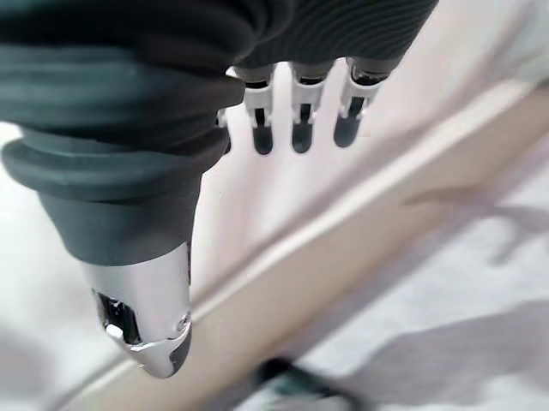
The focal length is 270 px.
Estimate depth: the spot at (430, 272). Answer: around 55.3 cm
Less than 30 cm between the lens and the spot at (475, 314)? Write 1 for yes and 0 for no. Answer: 0
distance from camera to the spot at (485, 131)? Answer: around 38.3 cm
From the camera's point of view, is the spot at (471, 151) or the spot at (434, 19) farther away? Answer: the spot at (471, 151)
